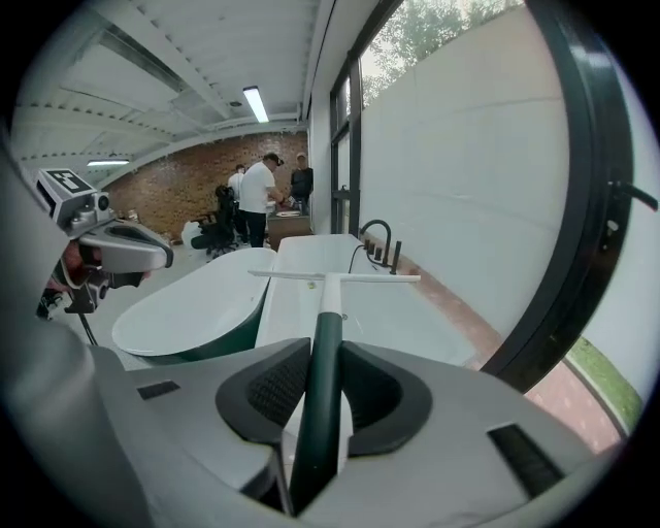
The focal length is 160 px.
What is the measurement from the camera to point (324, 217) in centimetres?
326.9

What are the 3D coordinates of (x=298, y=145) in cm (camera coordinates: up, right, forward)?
(386.8, -102.3, 436.6)

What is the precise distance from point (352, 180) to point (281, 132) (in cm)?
449.5

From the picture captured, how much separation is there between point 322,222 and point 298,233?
1464 mm

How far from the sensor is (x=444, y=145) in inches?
22.38

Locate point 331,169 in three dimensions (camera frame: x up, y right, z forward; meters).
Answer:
(1.886, 0.038, 2.855)

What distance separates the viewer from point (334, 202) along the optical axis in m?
3.008

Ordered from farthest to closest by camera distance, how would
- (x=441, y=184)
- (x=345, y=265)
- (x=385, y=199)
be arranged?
(x=345, y=265) > (x=385, y=199) > (x=441, y=184)

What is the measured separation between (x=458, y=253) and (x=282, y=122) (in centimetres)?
609.9

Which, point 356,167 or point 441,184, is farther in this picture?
point 356,167

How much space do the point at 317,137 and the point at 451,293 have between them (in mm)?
3489

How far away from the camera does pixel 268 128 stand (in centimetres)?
398.0

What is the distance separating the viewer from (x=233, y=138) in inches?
153.34

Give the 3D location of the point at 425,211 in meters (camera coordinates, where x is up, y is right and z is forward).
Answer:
(0.299, 0.555, 0.797)

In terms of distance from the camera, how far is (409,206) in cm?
92.3

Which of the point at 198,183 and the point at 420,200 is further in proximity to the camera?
the point at 198,183

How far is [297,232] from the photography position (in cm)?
194.5

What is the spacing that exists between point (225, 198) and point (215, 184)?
8.741 feet

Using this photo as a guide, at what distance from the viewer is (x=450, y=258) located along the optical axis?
0.662 meters

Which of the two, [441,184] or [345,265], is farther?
[345,265]

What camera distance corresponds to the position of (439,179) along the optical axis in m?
0.658

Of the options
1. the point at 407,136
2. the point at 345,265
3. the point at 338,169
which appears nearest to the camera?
the point at 407,136

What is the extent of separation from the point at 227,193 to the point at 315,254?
2817mm
